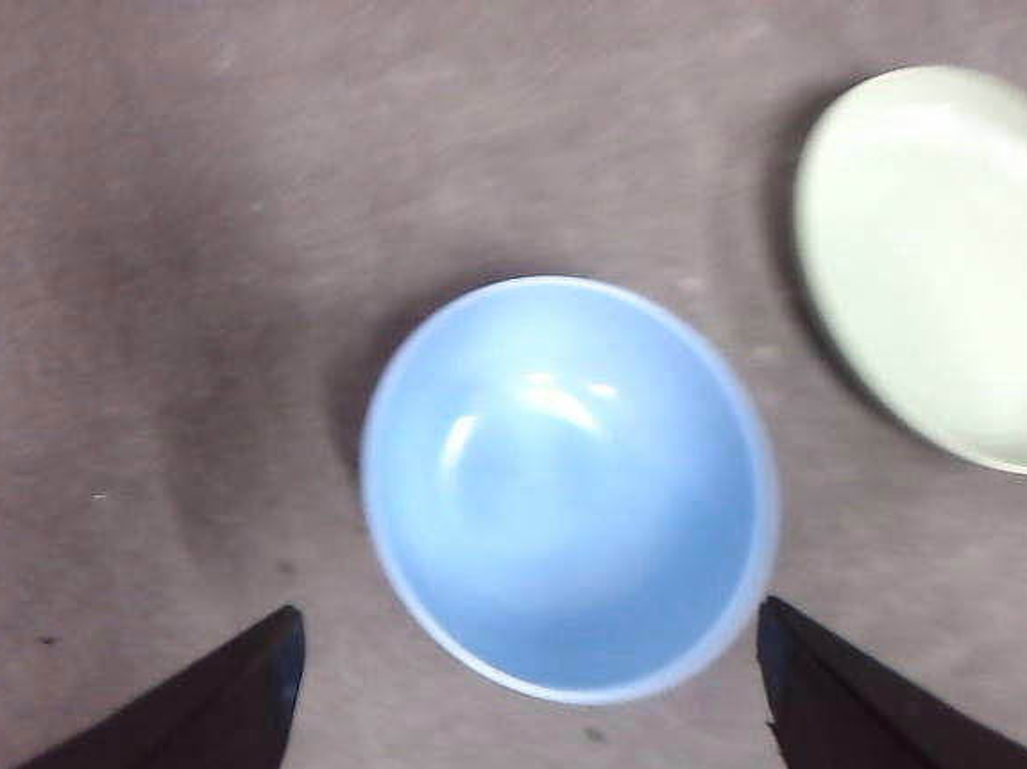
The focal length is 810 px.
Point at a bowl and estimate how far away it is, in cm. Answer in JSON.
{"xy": [569, 501], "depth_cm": 30.4}
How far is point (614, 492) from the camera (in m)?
0.307
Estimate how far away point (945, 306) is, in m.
0.390
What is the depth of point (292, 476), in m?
0.287
